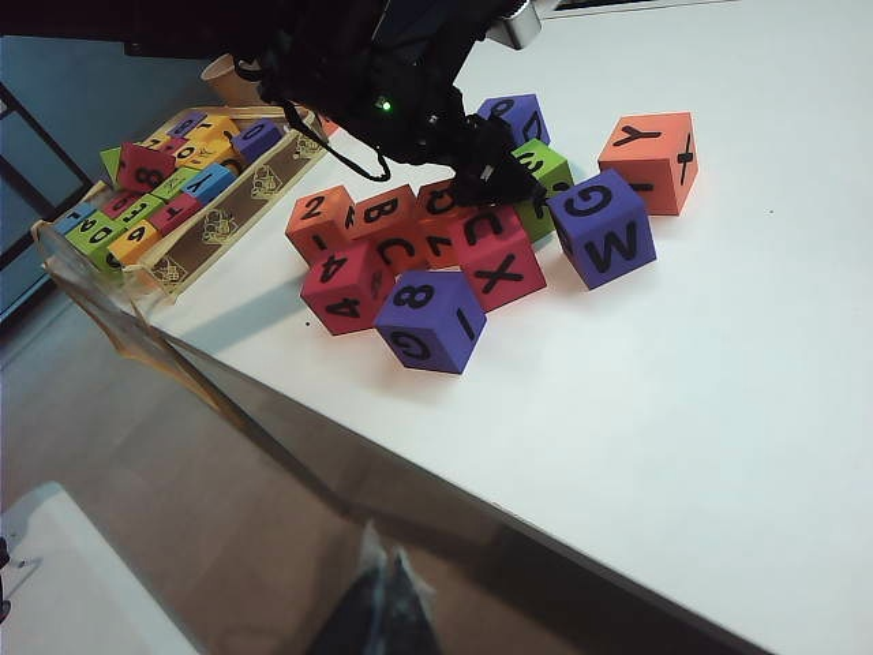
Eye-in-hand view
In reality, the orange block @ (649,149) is 2.9 inches wide.
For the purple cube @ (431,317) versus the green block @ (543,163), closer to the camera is the purple cube.
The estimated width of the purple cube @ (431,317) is 2.7 inches.
